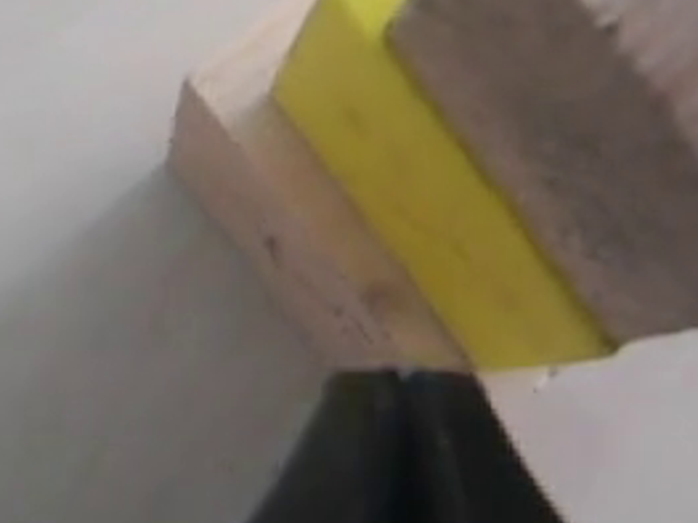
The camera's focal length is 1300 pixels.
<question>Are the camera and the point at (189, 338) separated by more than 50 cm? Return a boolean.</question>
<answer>false</answer>
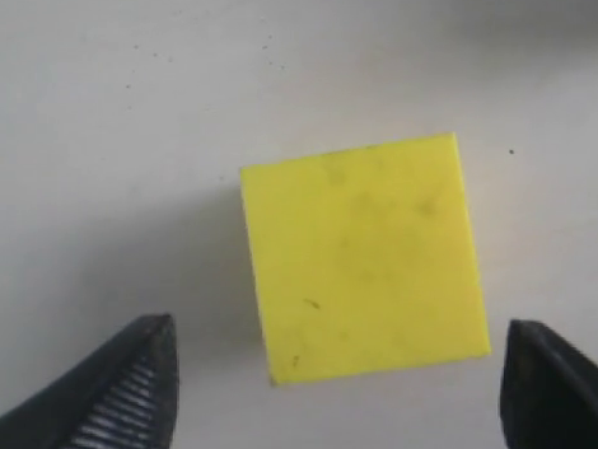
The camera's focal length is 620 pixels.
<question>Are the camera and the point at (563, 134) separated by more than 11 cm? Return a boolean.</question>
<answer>true</answer>
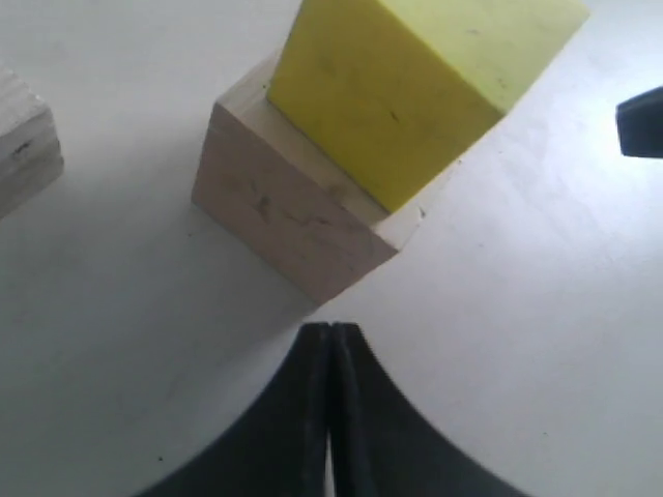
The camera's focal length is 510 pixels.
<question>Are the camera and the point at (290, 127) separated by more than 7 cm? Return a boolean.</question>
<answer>true</answer>
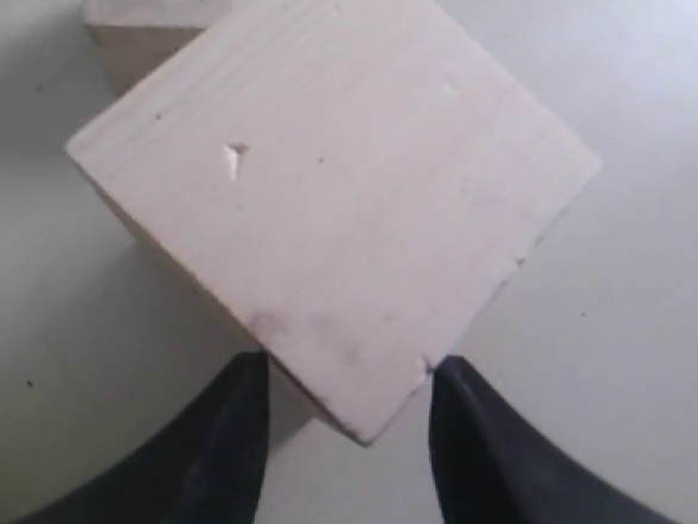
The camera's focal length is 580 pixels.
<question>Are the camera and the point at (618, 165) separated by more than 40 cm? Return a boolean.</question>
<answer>false</answer>
